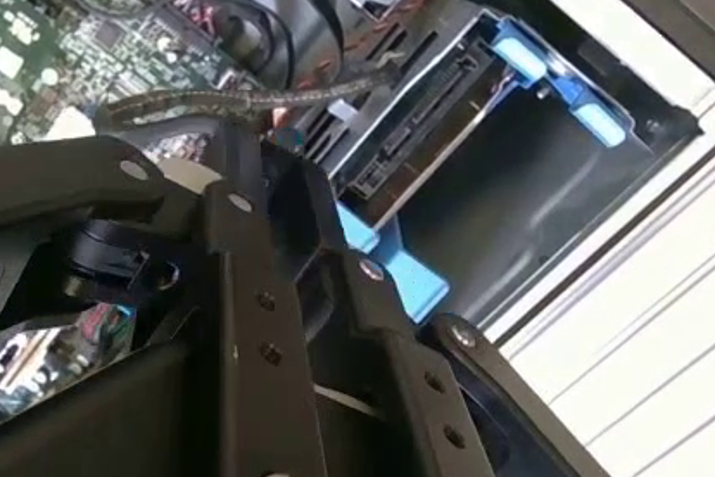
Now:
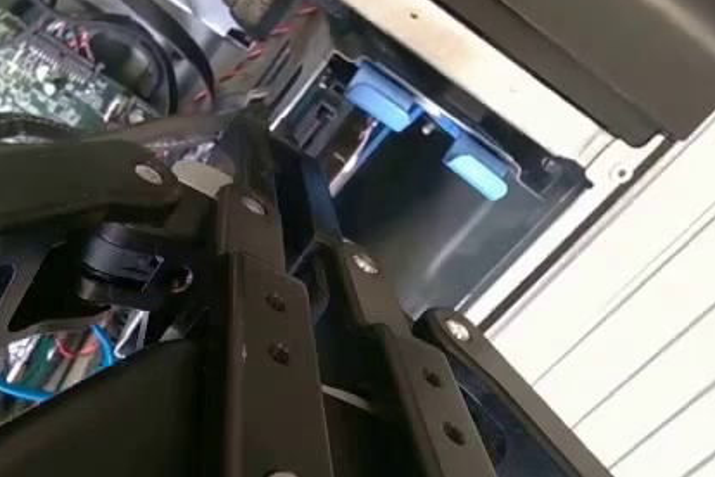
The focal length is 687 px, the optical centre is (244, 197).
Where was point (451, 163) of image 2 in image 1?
[576, 111]
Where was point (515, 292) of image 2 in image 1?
[625, 227]
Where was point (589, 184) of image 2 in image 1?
[701, 132]
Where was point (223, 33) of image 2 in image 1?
[359, 5]
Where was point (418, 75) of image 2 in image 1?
[558, 30]
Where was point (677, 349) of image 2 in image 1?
out of view
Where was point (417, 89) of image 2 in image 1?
[551, 44]
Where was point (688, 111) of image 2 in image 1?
out of view
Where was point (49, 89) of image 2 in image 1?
[171, 58]
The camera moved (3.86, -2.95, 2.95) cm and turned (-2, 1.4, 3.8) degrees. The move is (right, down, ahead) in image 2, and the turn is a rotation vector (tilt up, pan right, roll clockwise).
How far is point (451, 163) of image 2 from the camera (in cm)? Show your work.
In image 1: (576, 111)
Lens distortion: small
Corrected for the turn = (576, 111) rotated by (2, -1.4, -3.8) degrees = (550, 66)
Parallax in x = 550 − 451 = 99 px
Pixels from centre = 550 − 244 = 306 px
Depth = (focal length × move right − pixels from centre × move ahead) ÷ parallax = (687 × 3.86 − 306 × 2.95) ÷ 99 = (2651.82 − 902.7) ÷ 99 = 1749.12 ÷ 99 = 17.7 cm
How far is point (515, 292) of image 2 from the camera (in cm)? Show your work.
In image 1: (625, 227)
Lens distortion: small
Corrected for the turn = (625, 227) rotated by (2, -1.4, -3.8) degrees = (604, 178)
Parallax in y = 178 − 292 = -114 px
Pixels from centre = 178 − 197 = -19 px
Depth = (focal length × move down − pixels from centre × move ahead) ÷ parallax = (687 × (-2.95) − (-19) × 2.95) ÷ (-114) = (-2026.65 − (-56.05)) ÷ (-114) = -1970.6 ÷ (-114) = 17.3 cm
